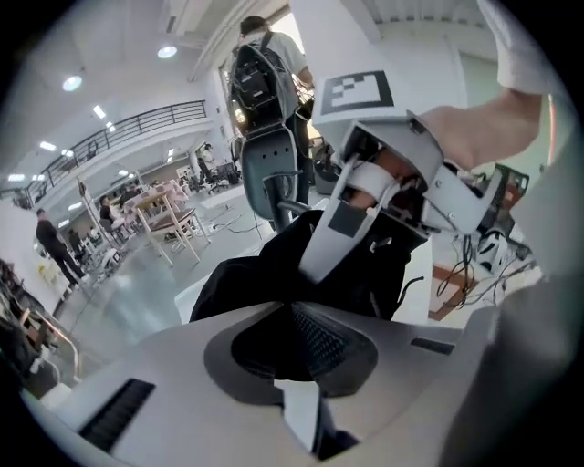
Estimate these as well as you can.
How far from the camera would you say the spot at 237,250 is? Report lengths in feet. Digits only. Answer: 3.9
How far into the scene is the spot at 346,243, counting from the camera? Report lengths in feet. Digits only. Answer: 0.3
Say which is nearer to the lens: the spot at 358,220 or the spot at 244,245. Answer: spot at 358,220
What distance separates the spot at 193,185 from the camera? Report lengths in feet. Digits only. Answer: 13.0
Could you work out the distance between the spot at 346,243 and the spot at 221,150? Report lengths in feet. Digits only. Answer: 17.7
Can you measure the spot at 193,185 to the spot at 227,125? Report lengths in feet. Digits only. Answer: 7.6
Give me the direct distance from the spot at 237,250 to the spot at 358,220. Report lengths in feet. Digits only. Answer: 4.0
What's the depth to the spot at 227,125? Report lengths in feet. Digits only. Answer: 11.9
